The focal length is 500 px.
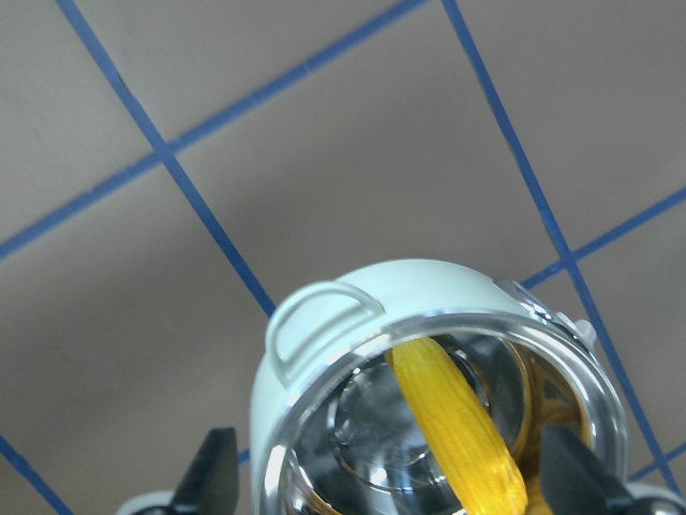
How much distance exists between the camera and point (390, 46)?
1.202 ft

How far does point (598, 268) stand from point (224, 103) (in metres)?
0.338

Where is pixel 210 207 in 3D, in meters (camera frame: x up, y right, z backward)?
(0.037, -0.103, -0.371)

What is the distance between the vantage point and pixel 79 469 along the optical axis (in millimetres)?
398

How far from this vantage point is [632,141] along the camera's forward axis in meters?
0.411

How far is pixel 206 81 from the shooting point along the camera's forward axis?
35.2 centimetres

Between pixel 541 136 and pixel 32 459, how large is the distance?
481 mm

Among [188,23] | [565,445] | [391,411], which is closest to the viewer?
[565,445]

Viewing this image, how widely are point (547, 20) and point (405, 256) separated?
0.211 metres

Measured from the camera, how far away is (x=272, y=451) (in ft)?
0.911

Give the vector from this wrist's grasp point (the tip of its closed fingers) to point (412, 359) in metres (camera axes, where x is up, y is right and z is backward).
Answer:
(-0.010, 0.031, -0.167)

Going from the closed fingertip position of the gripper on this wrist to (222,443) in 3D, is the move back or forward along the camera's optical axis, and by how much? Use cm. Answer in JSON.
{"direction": "back", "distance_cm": 2.6}

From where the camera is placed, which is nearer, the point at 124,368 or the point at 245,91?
the point at 245,91

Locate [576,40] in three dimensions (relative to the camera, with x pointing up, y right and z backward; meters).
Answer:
(0.169, 0.178, -0.386)

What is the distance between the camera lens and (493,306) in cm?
28.2

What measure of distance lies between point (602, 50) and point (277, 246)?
300 millimetres

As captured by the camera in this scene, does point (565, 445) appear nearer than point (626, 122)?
Yes

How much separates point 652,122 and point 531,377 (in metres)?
0.239

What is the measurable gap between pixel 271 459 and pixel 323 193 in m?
0.194

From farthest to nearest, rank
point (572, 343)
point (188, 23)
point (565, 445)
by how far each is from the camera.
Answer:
1. point (188, 23)
2. point (572, 343)
3. point (565, 445)

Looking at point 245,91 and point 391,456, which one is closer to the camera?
point 245,91

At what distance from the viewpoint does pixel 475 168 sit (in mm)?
396

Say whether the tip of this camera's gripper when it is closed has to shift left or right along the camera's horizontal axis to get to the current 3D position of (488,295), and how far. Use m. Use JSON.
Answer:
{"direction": "right", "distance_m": 0.070}

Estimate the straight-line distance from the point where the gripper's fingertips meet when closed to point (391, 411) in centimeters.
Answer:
23.3

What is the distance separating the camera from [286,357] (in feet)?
0.907

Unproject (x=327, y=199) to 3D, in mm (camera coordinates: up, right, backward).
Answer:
(44, -16, -383)

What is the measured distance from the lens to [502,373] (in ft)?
1.214
